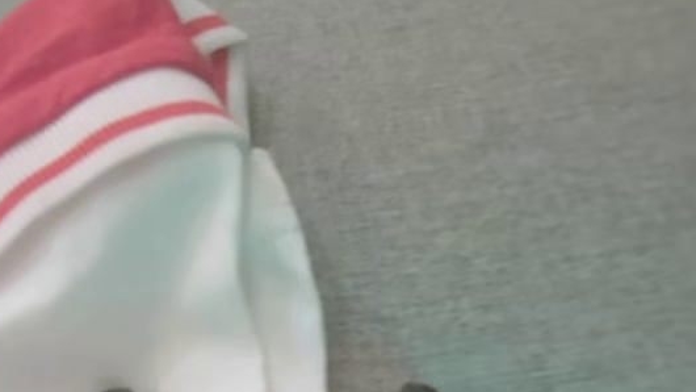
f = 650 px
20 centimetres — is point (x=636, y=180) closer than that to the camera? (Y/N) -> Y.
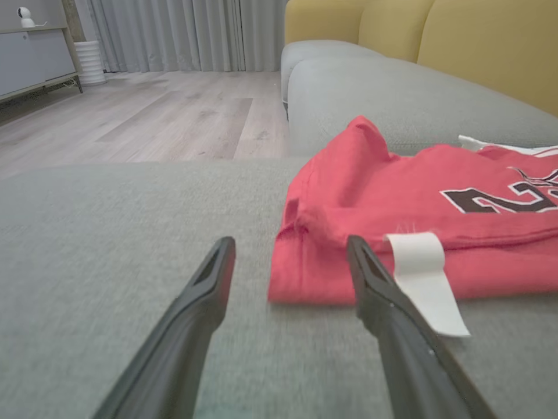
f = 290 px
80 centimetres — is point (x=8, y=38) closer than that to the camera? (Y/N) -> N.
